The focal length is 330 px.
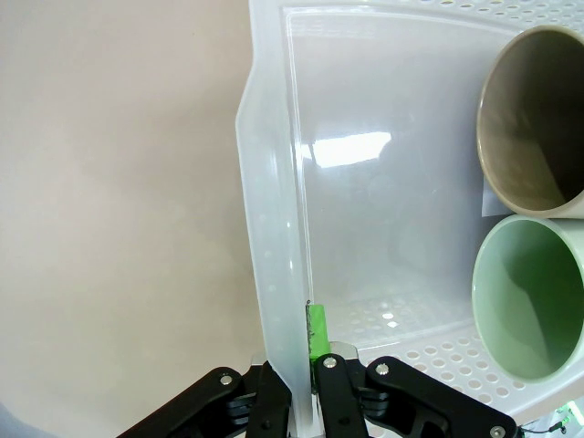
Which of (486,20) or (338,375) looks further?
(486,20)

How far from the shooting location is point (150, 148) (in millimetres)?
174

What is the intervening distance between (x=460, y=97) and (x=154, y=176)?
0.18m

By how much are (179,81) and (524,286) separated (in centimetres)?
23.9

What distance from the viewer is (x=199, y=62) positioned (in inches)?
6.30

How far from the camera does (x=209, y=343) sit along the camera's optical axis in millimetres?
212

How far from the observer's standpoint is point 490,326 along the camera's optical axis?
0.17 m

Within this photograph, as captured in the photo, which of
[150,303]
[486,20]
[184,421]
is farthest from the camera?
[150,303]

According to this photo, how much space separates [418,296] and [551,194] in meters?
0.11

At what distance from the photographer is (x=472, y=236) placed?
0.614ft

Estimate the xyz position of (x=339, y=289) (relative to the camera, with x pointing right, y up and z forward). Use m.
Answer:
(0.029, -0.039, 0.193)

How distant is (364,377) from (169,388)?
7.70 inches

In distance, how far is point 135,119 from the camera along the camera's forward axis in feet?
0.56

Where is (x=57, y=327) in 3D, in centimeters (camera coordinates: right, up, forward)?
(-19.4, -8.6, 21.6)

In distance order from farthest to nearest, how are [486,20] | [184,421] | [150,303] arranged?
[150,303], [486,20], [184,421]

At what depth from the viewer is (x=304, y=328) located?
10.2 centimetres

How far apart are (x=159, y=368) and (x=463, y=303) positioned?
0.22 metres

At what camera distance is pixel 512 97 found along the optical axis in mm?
142

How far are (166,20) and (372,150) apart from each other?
137mm

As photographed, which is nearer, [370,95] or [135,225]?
[370,95]

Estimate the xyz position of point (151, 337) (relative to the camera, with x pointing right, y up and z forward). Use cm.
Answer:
(-10.1, -8.1, 21.3)

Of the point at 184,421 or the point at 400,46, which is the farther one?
the point at 400,46

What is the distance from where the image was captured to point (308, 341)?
0.11 metres
